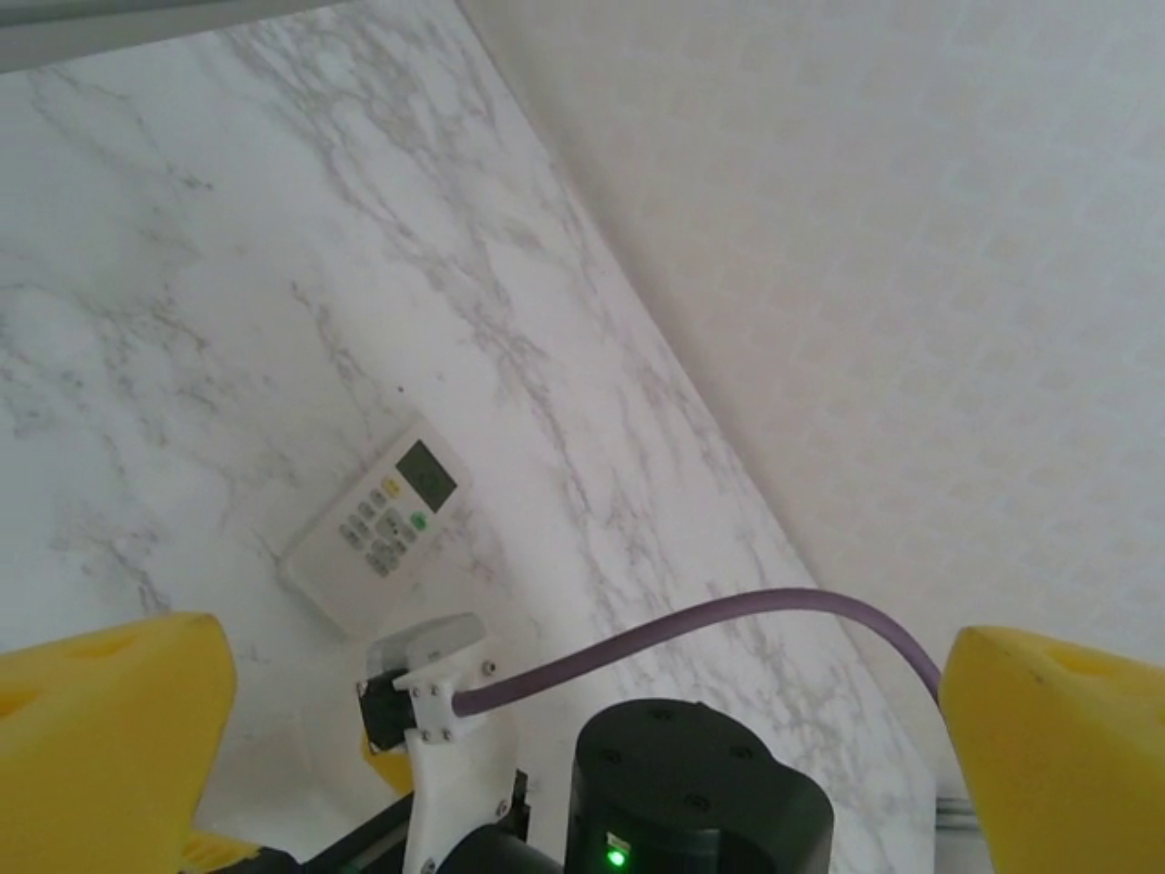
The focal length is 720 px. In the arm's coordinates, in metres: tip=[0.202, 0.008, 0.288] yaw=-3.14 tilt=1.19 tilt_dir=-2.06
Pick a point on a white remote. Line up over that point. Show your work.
White remote: at (350, 559)
Going straight down, the gripper lands at: (7, 717)
Error right in the picture ≈ 0.121 m
Error up in the picture ≈ 0.084 m
Picture right, in the arm's axes = (cos(yaw), sin(yaw)) = (cos(-3.14), sin(-3.14)) = (-1.000, -0.002)
Picture up, in the arm's axes = (-sin(yaw), cos(yaw)) = (0.002, -1.000)
Move = error right × picture right + error up × picture up = 0.121 × (-1.000, -0.002) + 0.084 × (0.002, -1.000) = (-0.121, -0.084) m
Goal = tip + move = (0.202, 0.008) + (-0.121, -0.084) = (0.081, -0.076) m
Length of the move = √((-0.121)² + (-0.084)²) = 0.147 m
Lined up before the move (within 0.02 m)? 0.147 ≥ 0.02, so no
